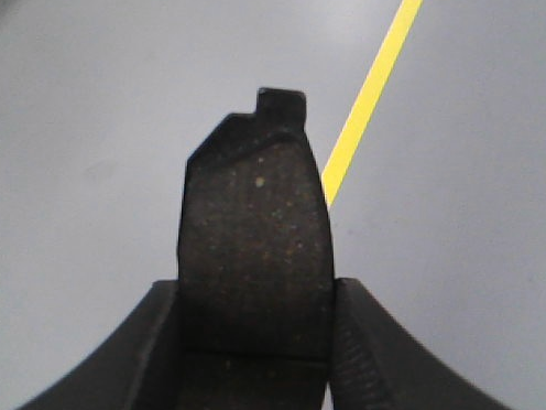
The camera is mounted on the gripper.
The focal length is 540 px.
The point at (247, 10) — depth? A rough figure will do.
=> 159 centimetres
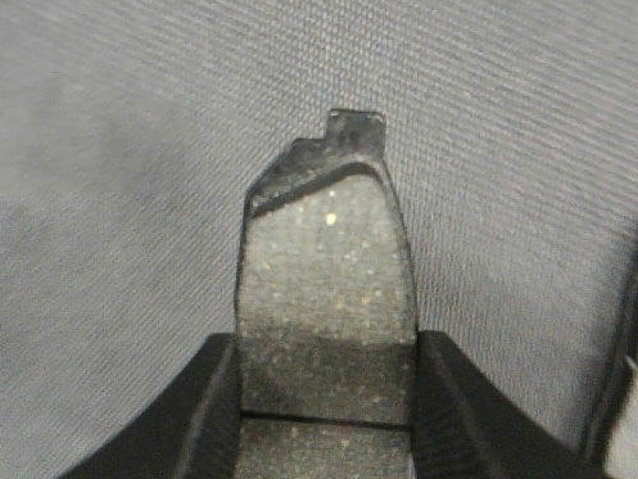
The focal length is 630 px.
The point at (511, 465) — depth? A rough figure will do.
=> 7 centimetres
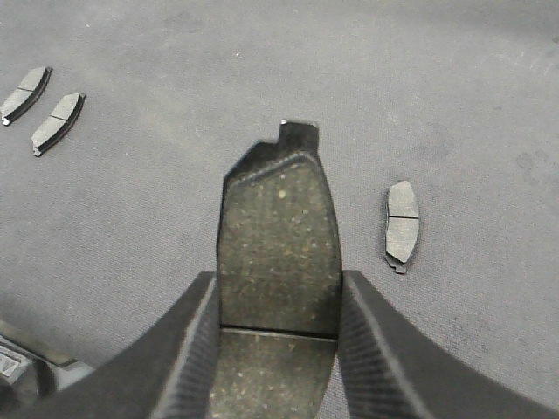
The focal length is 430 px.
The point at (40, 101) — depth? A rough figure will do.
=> 66 centimetres
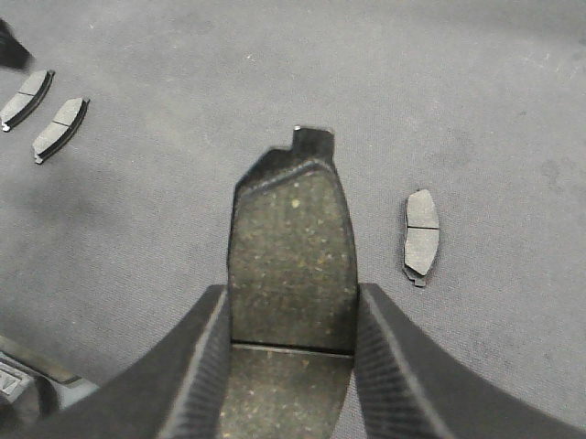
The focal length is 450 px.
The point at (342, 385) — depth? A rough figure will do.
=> 13 centimetres
